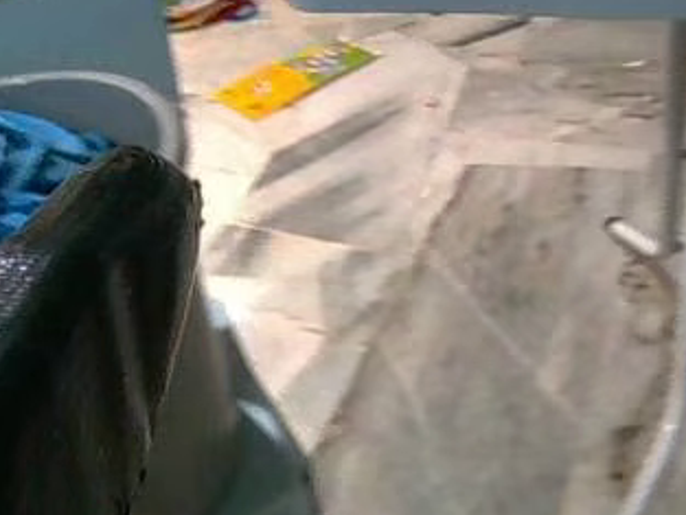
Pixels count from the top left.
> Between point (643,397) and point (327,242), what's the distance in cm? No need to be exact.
53 cm
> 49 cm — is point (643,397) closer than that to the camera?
Nope
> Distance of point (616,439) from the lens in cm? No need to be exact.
99 cm
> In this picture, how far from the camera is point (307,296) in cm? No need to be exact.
127 cm
